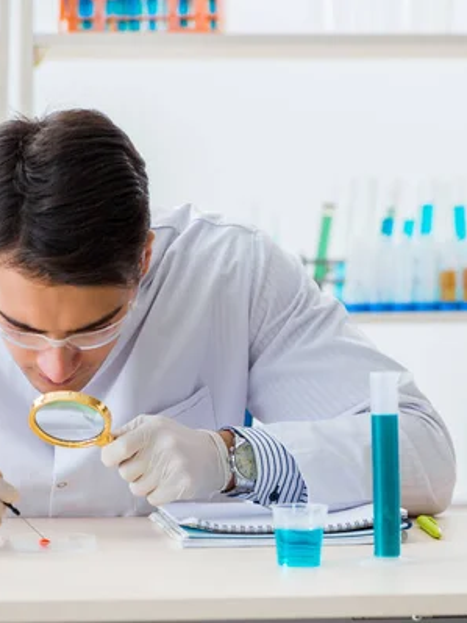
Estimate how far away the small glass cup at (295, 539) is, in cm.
187.9
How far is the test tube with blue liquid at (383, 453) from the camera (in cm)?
193.0
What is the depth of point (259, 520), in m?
2.03
